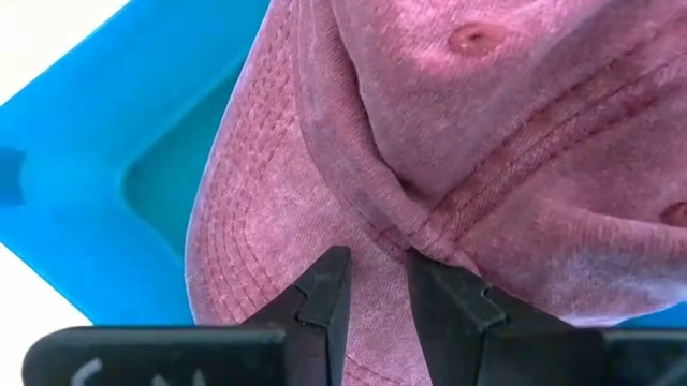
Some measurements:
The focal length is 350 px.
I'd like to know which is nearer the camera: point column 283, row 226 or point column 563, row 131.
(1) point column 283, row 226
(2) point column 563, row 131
(2) point column 563, row 131
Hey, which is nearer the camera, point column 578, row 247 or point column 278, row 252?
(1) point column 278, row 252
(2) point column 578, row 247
(2) point column 578, row 247
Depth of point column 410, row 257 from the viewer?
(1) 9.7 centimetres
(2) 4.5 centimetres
(1) 9.7 centimetres
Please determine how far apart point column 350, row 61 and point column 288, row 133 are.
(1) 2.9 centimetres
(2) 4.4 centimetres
(1) 2.9 centimetres
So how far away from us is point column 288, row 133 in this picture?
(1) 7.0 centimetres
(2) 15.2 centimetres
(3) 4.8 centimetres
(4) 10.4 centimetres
(4) 10.4 centimetres
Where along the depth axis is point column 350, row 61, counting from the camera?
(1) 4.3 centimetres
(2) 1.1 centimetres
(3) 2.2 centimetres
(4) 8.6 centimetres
(4) 8.6 centimetres
